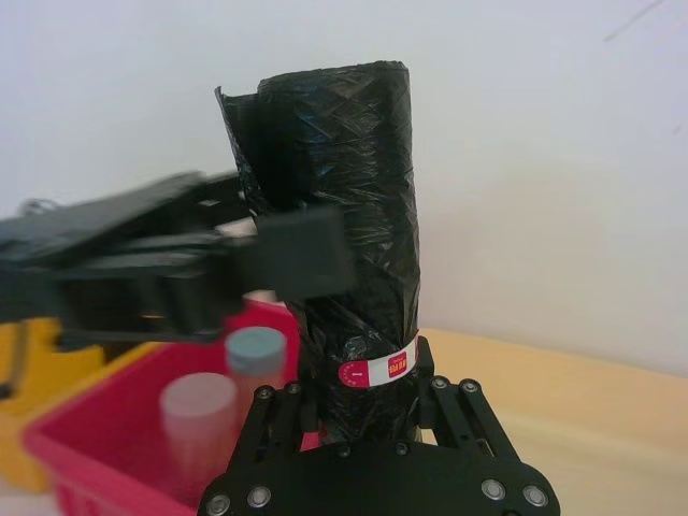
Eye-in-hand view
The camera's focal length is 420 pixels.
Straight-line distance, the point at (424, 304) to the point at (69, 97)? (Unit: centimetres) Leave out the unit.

52.6

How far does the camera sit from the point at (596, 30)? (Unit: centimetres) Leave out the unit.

34.6

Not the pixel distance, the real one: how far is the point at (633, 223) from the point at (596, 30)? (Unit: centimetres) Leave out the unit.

17.5

